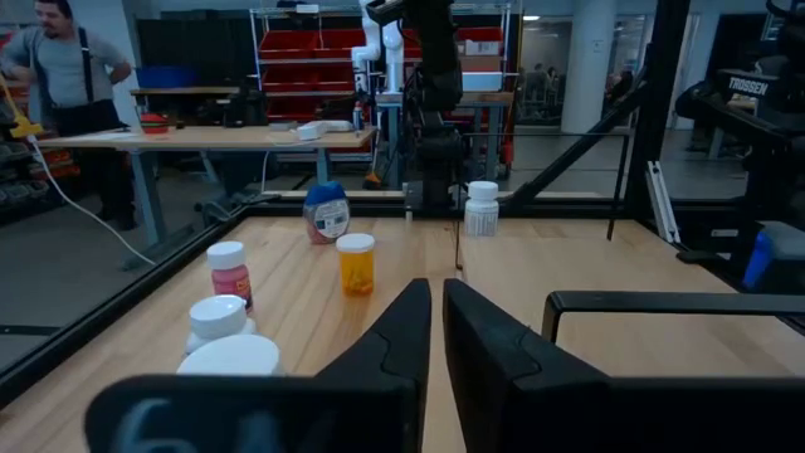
If a robot wrongly reported which side of the small orange bottle near (356, 263) the pink-capped bottle near (227, 269) is on, what did it report, left or right?
[1] left
[2] right
2

Does dragging the pink-capped bottle near (227, 269) leftward take it away from the middle of the image?
[1] yes
[2] no
1

A mislabeled point sits on the white-capped bottle near (219, 318) although it was supposed to mark the small orange bottle near (356, 263). Is the mistake an offset to the right or left?
[1] right
[2] left
2

To drag the white-capped bottle near (219, 318) away from the centre of the photo, which way should it be pulled, right or left?
[1] right
[2] left
2

